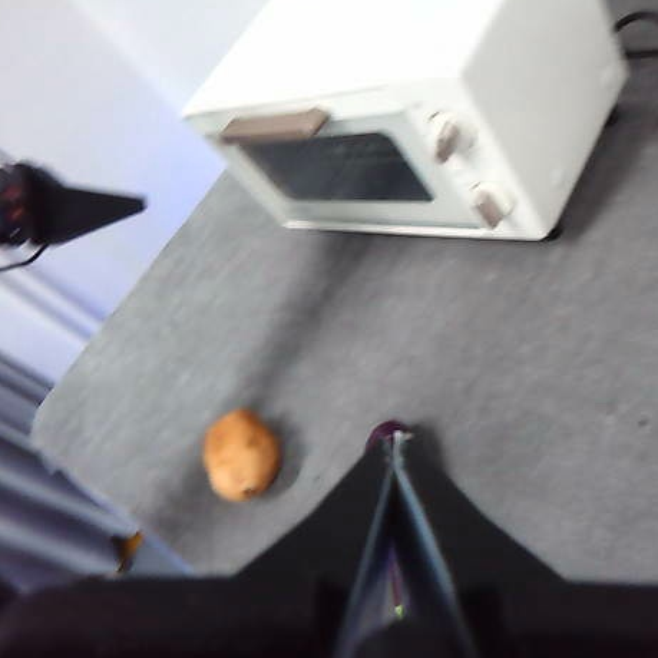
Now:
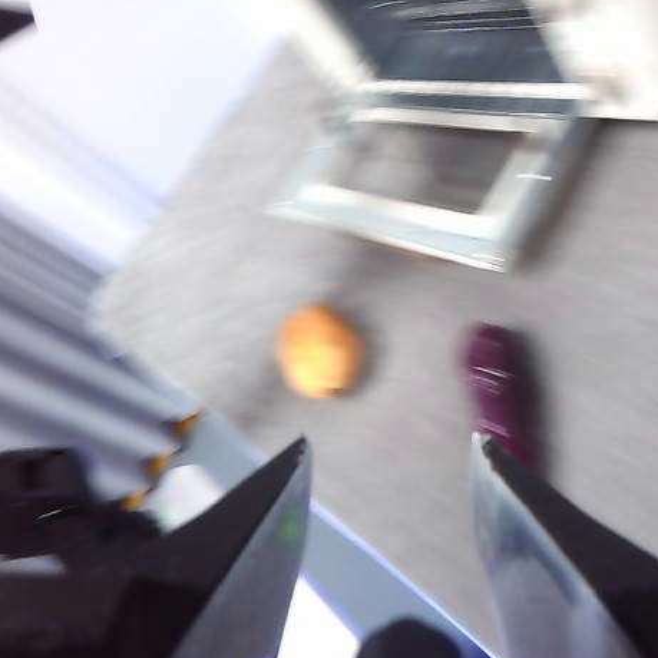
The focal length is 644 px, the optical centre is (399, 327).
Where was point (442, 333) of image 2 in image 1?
[354, 431]
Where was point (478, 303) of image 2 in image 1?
[386, 401]
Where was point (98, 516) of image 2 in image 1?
hidden
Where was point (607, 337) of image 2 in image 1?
[494, 427]
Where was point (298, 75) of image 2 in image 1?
[233, 203]
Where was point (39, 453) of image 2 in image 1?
out of view
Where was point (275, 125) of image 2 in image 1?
[210, 247]
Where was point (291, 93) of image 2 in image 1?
[226, 219]
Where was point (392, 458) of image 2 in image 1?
hidden
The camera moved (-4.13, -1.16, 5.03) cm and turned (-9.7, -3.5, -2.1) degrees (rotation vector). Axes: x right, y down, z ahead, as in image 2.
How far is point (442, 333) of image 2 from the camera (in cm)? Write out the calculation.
Same point in image 1: (354, 431)
Lens distortion: small
Without the rotation = (354, 431) rotated by (9.7, 3.5, 2.1) degrees = (392, 320)
Shift in x = 392 − 442 = -50 px
Pixels from centre = 392 − 399 = -7 px
Depth = (focal length × move right − pixels from centre × move ahead) ÷ shift = (644 × (-4.13) − (-7) × 5.03) ÷ (-50) = (-2659.72 − (-35.21)) ÷ (-50) = -2624.51 ÷ (-50) = 52.5 cm
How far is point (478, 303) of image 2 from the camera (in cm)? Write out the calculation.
Same point in image 1: (386, 401)
Lens distortion: small
Without the rotation = (386, 401) rotated by (9.7, 3.5, 2.1) degrees = (425, 292)
Shift in x = 425 − 478 = -53 px
Pixels from centre = 425 − 399 = 26 px
Depth = (focal length × move right − pixels from centre × move ahead) ÷ shift = (644 × (-4.13) − 26 × 5.03) ÷ (-53) = (-2659.72 − 130.78) ÷ (-53) = -2790.5 ÷ (-53) = 52.7 cm
